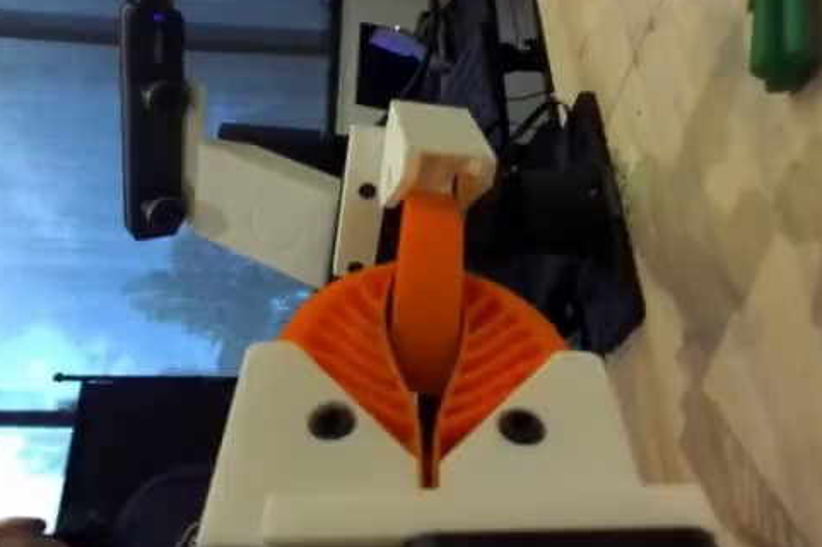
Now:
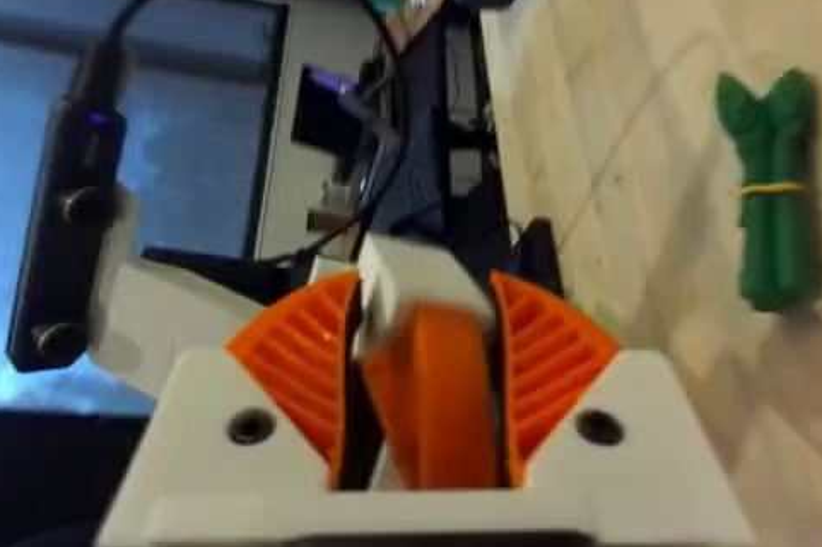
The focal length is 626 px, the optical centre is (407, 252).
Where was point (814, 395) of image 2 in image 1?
out of view
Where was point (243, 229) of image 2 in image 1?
hidden
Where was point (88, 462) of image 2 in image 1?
[199, 413]
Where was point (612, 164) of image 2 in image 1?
[646, 20]
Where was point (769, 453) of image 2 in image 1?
[797, 223]
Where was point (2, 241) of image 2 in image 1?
[108, 224]
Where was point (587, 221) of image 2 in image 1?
[628, 83]
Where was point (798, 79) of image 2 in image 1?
out of view
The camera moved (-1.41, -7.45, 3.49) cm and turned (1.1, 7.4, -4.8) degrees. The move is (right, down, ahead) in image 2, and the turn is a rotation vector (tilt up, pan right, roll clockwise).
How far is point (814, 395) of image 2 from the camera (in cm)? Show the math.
In image 1: out of view, so can't triangulate
Depth by eye ≈ 23.2 cm
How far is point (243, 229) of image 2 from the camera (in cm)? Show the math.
In image 1: hidden, so can't triangulate
Depth by eye ≈ 128.4 cm
